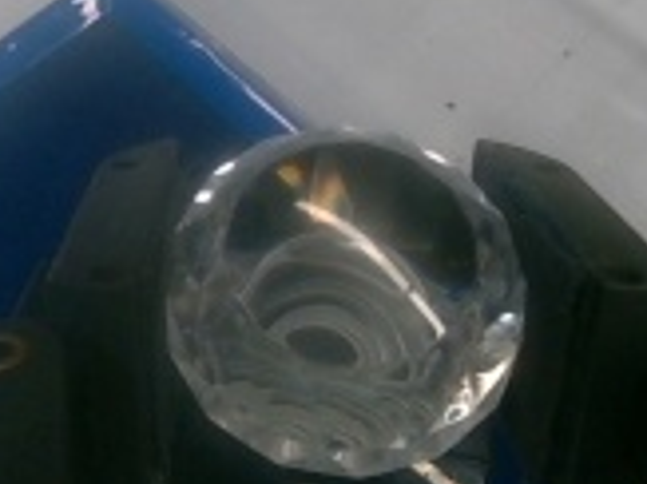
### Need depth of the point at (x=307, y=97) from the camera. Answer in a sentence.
The estimated depth of the point at (x=307, y=97) from the camera is 7.2 in.

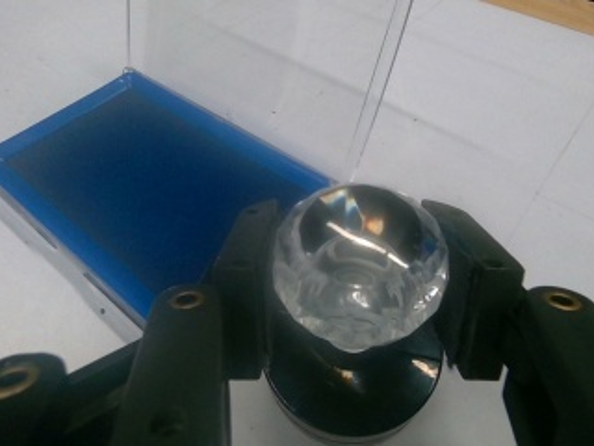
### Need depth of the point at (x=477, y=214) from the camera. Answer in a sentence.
The estimated depth of the point at (x=477, y=214) from the camera is 6.6 in.

